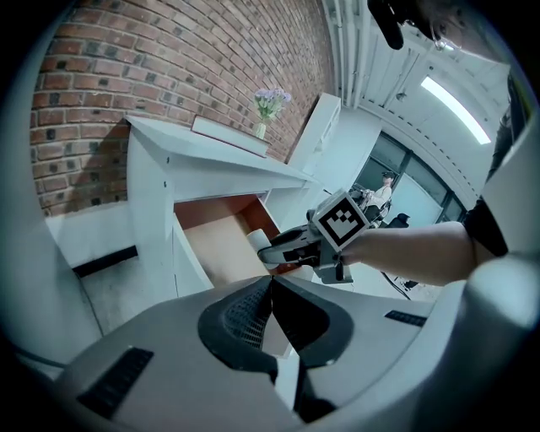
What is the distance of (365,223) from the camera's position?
128 mm

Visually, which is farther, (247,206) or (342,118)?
(342,118)

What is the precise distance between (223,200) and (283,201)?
743 millimetres

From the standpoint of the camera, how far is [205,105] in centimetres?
54.7

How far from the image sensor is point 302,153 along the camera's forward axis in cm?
174.1

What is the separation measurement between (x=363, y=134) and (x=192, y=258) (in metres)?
3.579

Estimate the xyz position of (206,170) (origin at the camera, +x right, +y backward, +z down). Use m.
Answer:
(-0.099, -0.178, -0.067)

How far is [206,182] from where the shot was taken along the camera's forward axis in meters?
0.194

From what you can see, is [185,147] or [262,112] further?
[262,112]

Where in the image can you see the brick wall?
(169, 67)

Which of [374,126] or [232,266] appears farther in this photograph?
[374,126]

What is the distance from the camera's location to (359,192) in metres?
2.812

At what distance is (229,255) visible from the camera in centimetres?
37.0

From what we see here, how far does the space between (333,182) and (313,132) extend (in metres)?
1.511

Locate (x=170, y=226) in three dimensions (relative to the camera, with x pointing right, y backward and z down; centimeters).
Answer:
(-16.2, -17.5, 2.1)

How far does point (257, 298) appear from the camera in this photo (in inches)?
3.27

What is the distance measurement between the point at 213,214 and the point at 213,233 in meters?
0.063

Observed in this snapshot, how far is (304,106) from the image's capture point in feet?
4.592
